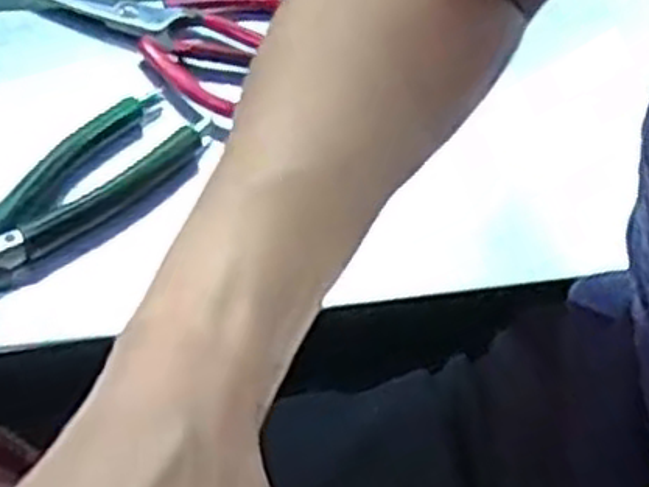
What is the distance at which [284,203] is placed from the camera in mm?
259

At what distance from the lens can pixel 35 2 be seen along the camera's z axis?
0.550m

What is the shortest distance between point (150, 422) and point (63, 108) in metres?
0.369

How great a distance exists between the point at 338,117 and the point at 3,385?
0.705 ft

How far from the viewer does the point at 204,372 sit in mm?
223

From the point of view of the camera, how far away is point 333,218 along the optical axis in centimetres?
27.2

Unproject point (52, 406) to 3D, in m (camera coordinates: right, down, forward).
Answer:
(-0.122, 0.072, 0.451)

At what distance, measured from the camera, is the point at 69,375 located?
436 millimetres

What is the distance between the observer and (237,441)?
0.218 m

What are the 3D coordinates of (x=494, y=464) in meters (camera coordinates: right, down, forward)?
(0.061, 0.082, 0.400)

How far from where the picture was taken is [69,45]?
0.540m

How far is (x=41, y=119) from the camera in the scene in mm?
549

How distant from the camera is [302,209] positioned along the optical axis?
262 mm

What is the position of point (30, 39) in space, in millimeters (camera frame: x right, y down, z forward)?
(-162, -112, 541)
